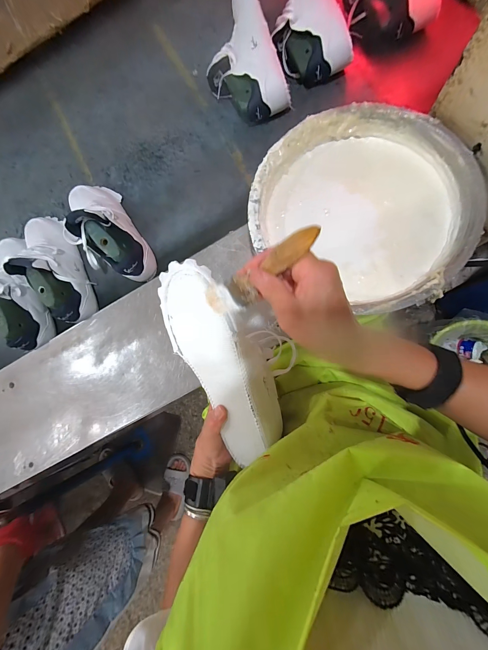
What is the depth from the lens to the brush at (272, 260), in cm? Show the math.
Edges: (233, 298), (320, 228)
True size across the line of sight ~ 10.4 cm
Size in the image = sqrt((320 - 233)**2 + (298 - 228)**2) = 112 px
Focal length ~ 270 px
Distance = focal length * true size / size in the image = 270 * 10.4 / 112 = 25.1 cm
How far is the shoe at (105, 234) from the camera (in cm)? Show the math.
Edges: (82, 185), (137, 282)
True size across the line of sight ~ 23.6 cm
Size in the image = sqrt((137 - 82)**2 + (282 - 185)**2) = 112 px
Distance = focal length * true size / size in the image = 270 * 23.6 / 112 = 56.9 cm
